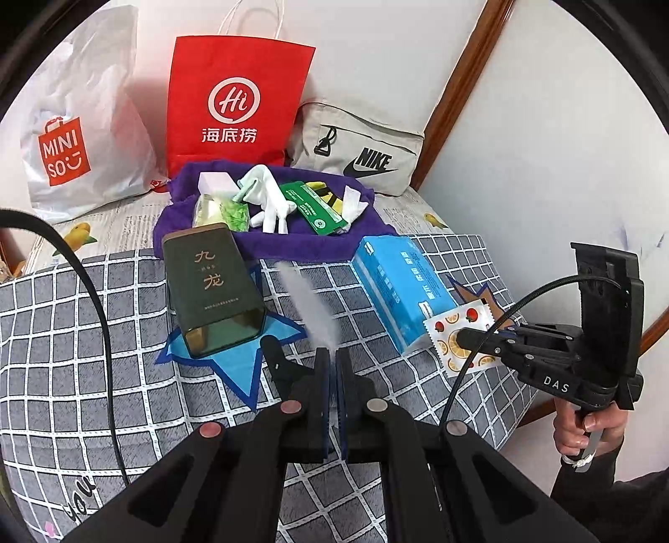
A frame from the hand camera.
Work out whether the spot at <217, 366> or the spot at <200, 201> is the more distant one.
the spot at <200, 201>
what is the distance from camera to the spot at <413, 211> minus the distance to the spot at <315, 259>
22.0 cm
Camera distance of the fruit-print sachet seen at <451, 321>?
20.6 cm
depth from camera for the spot at <329, 116>
42.4 cm
How far does the camera sit from the spot at <209, 255>?
22.8 cm
From the camera, how far is the spot at <134, 386>?
17.7 cm
